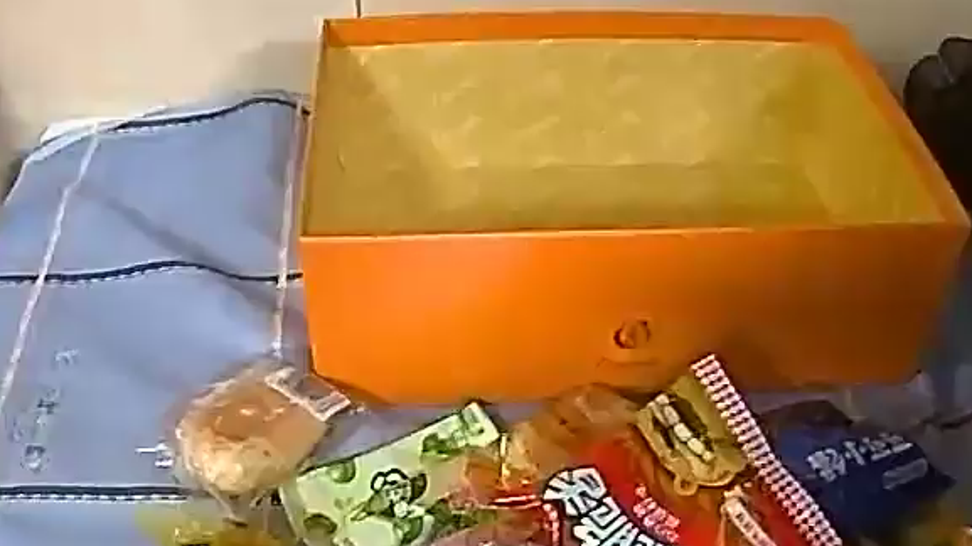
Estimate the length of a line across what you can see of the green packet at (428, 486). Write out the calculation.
Actual span ≈ 10.4 cm
Edges: (302, 535), (505, 457)
Apparent span = sqrt((505 - 302)^2 + (535 - 457)^2) = 217 px
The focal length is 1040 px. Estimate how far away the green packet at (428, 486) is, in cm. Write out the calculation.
Depth = focal length * actual span / apparent span = 1040 * 10.4 / 217 = 49.8 cm
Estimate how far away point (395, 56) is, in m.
0.64
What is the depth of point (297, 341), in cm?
58.3
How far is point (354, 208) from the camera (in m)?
0.60
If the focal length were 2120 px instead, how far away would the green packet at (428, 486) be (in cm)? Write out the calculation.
Depth = focal length * actual span / apparent span = 2120 * 10.4 / 217 = 101.6 cm
